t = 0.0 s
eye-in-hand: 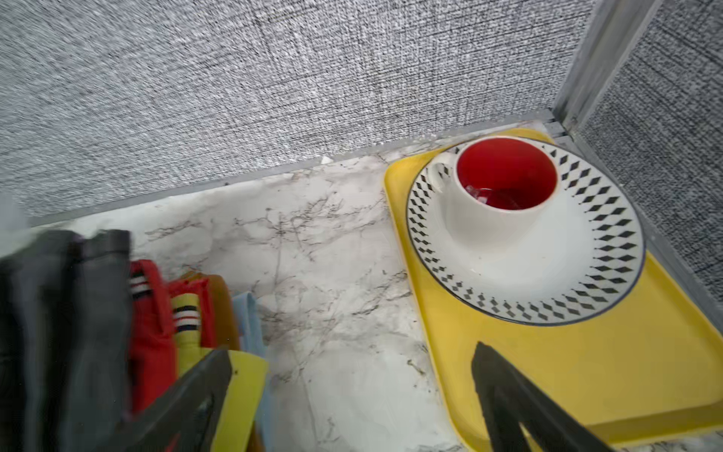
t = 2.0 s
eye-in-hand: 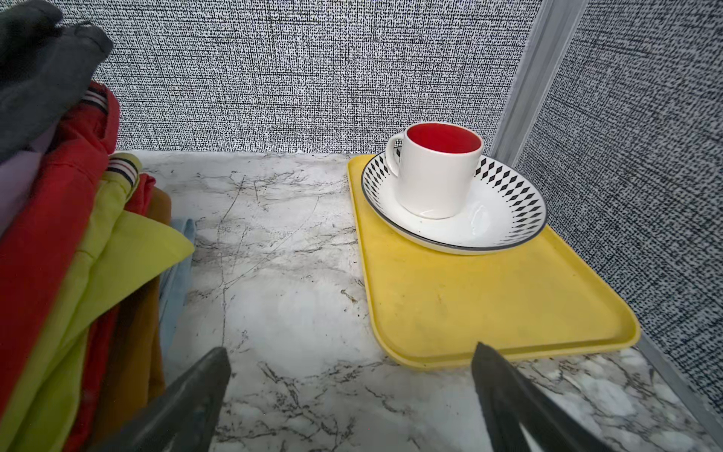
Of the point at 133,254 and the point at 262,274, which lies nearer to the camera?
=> point at 133,254
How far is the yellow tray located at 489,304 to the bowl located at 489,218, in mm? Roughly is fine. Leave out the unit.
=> 115
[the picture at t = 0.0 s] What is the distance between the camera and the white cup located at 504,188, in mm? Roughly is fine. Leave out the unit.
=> 275
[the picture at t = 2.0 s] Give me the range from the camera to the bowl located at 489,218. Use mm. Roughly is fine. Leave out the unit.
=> 304
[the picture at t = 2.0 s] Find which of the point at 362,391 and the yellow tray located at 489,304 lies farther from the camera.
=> yellow tray located at 489,304
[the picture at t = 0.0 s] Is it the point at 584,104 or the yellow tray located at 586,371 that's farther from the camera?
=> point at 584,104
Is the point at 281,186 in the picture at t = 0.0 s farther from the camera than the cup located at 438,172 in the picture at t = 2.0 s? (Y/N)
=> Y
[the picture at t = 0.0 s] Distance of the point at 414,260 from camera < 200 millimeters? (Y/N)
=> N
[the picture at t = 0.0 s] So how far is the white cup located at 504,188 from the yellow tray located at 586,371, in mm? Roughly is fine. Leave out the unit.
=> 166
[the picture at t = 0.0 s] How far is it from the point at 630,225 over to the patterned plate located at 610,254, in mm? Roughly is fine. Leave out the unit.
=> 30
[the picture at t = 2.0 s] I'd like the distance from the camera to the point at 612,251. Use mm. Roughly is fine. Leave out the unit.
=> 304
